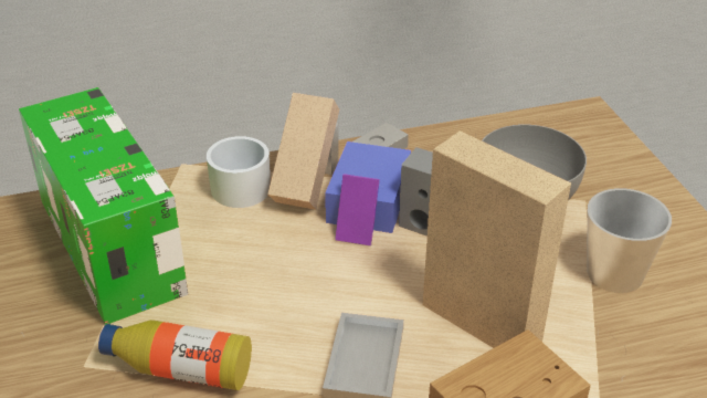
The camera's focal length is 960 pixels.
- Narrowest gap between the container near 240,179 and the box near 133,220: 8.9 cm
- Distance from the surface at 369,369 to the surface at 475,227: 17.6 cm
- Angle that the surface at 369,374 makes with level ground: 0°
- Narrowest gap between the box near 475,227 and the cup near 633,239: 9.7 cm
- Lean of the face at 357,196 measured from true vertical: 30°
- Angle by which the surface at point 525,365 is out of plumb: 90°
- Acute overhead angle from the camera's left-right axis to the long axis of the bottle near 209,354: 13°
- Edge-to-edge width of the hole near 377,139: 2.0 cm
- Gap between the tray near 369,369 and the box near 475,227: 3.9 cm
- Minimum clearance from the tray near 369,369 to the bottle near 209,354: 7.7 cm
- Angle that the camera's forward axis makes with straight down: 52°
